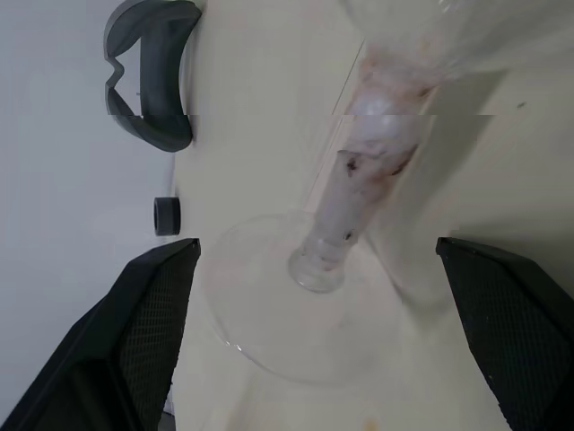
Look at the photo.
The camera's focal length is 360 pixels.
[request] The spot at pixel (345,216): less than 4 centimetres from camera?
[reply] No.
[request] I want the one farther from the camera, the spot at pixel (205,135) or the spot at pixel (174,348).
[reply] The spot at pixel (205,135).
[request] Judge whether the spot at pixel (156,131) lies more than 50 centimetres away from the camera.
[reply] No.
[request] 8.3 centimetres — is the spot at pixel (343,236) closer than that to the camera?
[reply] No.
